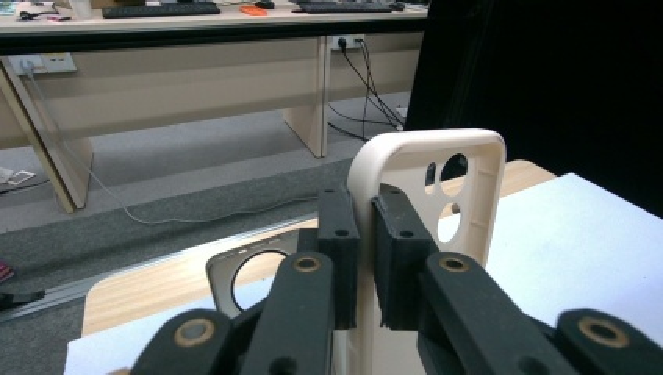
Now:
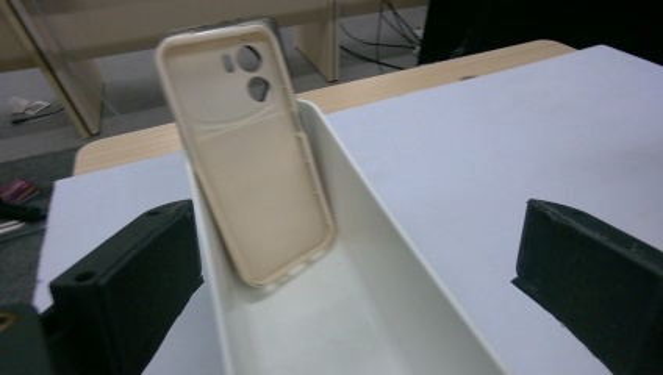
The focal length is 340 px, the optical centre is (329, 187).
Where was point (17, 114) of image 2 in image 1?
[1, 185]
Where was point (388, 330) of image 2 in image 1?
out of view
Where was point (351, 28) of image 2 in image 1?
[338, 107]
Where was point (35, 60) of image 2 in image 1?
[29, 139]
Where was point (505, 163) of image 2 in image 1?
hidden
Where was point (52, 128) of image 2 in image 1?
[35, 201]
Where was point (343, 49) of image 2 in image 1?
[330, 126]
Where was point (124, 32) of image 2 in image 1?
[122, 113]
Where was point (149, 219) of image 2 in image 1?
on the gripper
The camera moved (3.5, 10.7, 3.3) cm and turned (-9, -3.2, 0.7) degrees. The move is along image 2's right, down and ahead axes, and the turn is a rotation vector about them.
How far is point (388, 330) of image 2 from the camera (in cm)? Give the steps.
Same point in image 1: out of view, so can't triangulate
Depth by eye ≈ 21.7 cm
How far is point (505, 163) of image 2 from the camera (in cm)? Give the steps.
Same point in image 1: hidden, so can't triangulate
Depth by eye ≈ 34.8 cm
